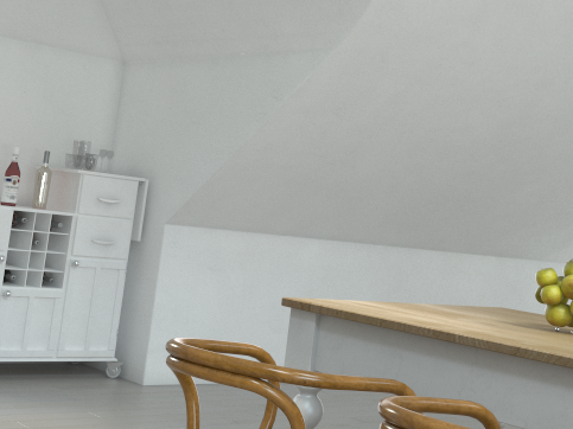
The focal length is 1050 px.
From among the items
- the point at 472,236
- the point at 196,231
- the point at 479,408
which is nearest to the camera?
the point at 479,408

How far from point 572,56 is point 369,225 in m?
1.82

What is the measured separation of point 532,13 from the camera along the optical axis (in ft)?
17.4

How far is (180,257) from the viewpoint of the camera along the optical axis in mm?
6200

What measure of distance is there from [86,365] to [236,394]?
3.39 ft

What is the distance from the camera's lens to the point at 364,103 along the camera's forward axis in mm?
5601

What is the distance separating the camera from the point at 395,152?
615 centimetres

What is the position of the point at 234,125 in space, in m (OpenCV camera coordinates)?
(-0.28, -0.48, 5.69)

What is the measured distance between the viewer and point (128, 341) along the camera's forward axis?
6280 mm

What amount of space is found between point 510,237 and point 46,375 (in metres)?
3.48

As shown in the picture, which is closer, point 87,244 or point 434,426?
point 434,426

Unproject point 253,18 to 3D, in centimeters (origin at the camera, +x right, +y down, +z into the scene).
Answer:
(-18, -103, 546)

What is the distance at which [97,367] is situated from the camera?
21.4 ft

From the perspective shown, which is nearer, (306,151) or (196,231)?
(306,151)

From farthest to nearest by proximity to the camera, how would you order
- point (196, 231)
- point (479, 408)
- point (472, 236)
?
point (472, 236), point (196, 231), point (479, 408)

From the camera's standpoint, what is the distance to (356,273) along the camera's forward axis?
23.2ft

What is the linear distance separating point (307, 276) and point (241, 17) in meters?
1.97

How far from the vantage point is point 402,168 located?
635 centimetres

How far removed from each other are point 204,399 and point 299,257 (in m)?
1.27

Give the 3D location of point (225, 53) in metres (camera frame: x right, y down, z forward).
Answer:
(-0.33, -0.89, 5.80)

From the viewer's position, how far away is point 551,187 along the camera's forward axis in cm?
721

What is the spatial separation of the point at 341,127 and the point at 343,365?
9.64ft
